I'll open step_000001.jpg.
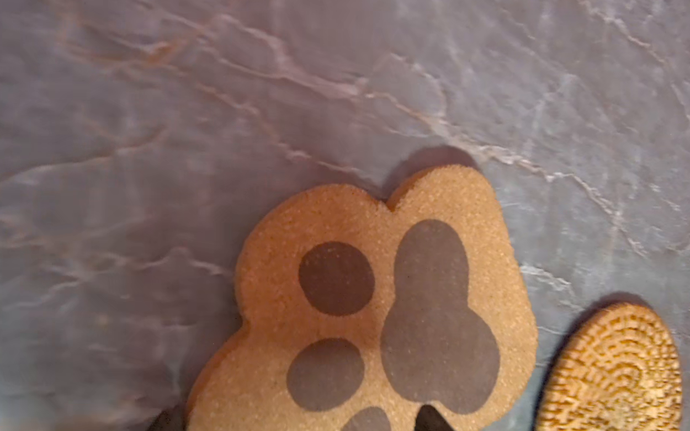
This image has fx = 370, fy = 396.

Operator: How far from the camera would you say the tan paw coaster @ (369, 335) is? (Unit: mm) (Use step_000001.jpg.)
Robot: ~114 mm
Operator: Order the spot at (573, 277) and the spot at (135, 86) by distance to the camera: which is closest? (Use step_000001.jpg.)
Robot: the spot at (135, 86)
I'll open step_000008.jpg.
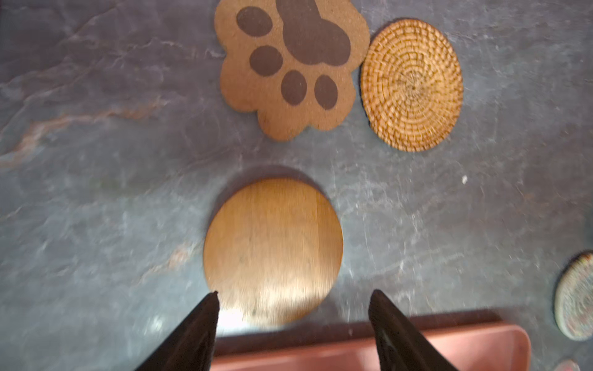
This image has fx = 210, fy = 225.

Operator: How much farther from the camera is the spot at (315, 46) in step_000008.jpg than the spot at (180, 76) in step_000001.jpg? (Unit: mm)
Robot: 73 mm
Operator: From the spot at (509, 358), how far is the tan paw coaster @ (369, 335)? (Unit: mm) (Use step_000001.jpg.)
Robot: ~62 mm
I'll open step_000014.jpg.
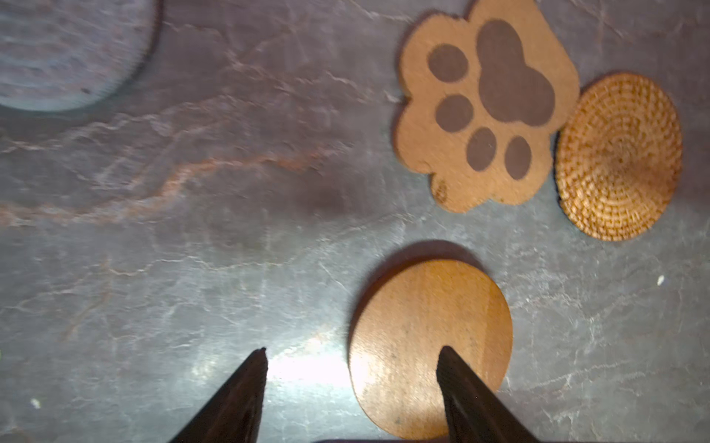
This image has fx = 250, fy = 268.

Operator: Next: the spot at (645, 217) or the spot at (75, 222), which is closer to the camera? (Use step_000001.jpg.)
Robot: the spot at (75, 222)
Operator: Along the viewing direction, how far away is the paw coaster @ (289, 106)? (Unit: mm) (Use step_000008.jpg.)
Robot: ~161 mm
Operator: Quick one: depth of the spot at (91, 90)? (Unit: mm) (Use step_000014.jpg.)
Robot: ~113 mm
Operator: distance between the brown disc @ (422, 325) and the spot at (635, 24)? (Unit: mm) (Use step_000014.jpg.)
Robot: ~240 mm
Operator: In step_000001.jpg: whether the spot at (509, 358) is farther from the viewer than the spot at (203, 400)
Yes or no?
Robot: yes
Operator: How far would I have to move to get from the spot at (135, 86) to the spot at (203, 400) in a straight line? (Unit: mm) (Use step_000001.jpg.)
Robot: ~75 mm
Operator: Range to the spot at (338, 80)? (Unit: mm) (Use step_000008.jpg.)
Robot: ~168 mm
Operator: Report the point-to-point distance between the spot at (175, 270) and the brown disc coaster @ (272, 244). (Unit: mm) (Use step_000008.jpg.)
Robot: ~74 mm
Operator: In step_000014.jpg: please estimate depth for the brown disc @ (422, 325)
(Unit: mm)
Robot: ~153 mm
